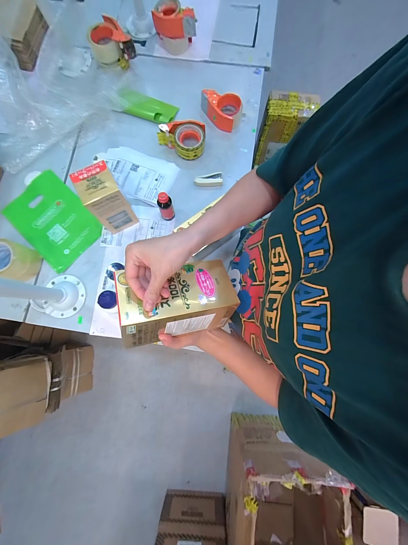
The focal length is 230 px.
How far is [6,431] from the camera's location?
850mm

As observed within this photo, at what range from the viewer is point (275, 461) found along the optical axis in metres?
0.82

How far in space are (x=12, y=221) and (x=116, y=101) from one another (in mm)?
517

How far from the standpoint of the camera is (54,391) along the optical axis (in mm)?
1003

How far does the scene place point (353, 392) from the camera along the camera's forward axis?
0.20m

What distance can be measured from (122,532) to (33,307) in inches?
55.09

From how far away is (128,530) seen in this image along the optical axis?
1220mm

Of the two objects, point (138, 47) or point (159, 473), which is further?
point (159, 473)

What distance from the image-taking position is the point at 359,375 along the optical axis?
200mm

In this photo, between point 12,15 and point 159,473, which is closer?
point 12,15

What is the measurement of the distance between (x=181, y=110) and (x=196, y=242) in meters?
0.74

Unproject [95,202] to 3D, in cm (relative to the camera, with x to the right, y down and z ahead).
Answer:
(-26.2, -16.8, 55.2)

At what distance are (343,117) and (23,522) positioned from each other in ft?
7.04

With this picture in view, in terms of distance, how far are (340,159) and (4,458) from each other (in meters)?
2.02

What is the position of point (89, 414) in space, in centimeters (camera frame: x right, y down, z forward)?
(-65.3, 80.8, 130.3)

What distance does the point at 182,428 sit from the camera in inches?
51.04

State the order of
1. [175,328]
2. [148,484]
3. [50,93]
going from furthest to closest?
1. [148,484]
2. [50,93]
3. [175,328]

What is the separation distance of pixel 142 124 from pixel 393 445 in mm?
958

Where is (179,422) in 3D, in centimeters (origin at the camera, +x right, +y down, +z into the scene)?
(-14.0, 85.7, 130.2)

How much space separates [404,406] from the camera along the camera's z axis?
171mm

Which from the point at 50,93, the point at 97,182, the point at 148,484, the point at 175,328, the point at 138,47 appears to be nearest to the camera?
the point at 175,328

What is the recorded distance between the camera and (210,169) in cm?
74.2

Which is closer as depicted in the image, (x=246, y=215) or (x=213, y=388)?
(x=246, y=215)
